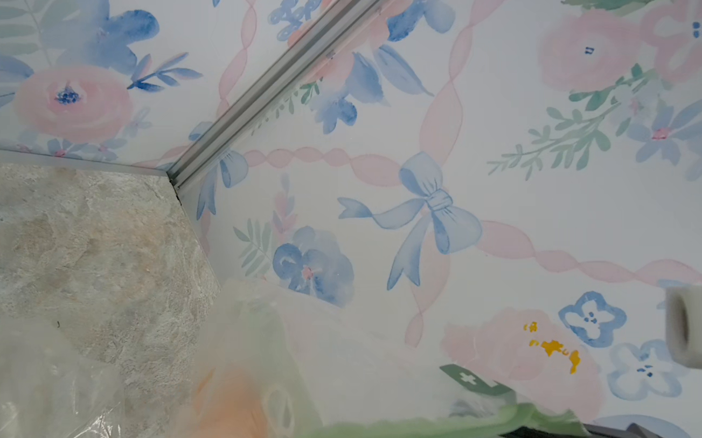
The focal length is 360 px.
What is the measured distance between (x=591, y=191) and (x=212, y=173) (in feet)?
1.88

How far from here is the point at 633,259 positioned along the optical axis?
49.1 cm

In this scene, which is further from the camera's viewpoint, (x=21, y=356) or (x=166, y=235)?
(x=166, y=235)

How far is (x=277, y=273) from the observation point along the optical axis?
62.7cm

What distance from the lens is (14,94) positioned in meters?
0.35

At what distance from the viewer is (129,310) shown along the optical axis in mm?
419

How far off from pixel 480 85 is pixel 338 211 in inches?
9.74

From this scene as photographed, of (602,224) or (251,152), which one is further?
(251,152)

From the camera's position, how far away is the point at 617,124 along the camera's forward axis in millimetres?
498

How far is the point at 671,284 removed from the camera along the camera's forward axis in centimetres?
48.0

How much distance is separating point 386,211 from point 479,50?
0.23 metres

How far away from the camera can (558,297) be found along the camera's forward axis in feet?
1.68

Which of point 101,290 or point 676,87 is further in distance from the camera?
point 676,87

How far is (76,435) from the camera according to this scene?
297 mm

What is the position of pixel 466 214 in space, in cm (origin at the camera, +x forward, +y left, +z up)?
(54.3, -15.4, 0.1)

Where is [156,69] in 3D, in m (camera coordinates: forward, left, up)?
(0.450, 0.251, 0.180)

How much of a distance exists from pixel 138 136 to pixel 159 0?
0.717ft

